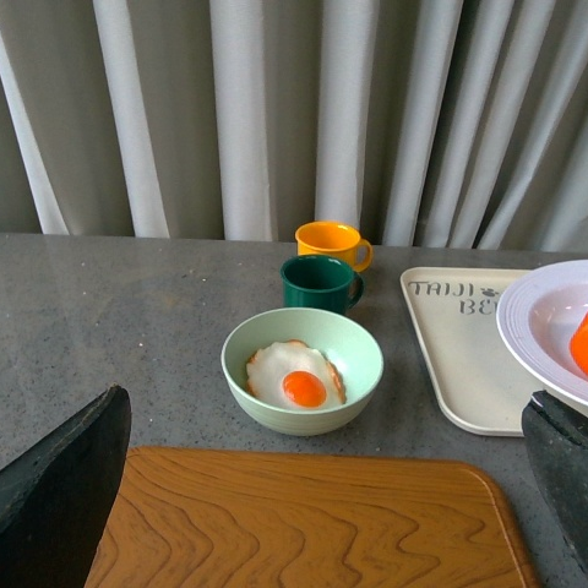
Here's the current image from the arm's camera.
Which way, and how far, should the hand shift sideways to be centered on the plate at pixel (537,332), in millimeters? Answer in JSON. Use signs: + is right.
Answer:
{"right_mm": 244}
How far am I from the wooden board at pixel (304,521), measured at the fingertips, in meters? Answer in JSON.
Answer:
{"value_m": 0.244}
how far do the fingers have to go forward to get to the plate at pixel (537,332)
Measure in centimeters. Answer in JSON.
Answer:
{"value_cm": 31.8}
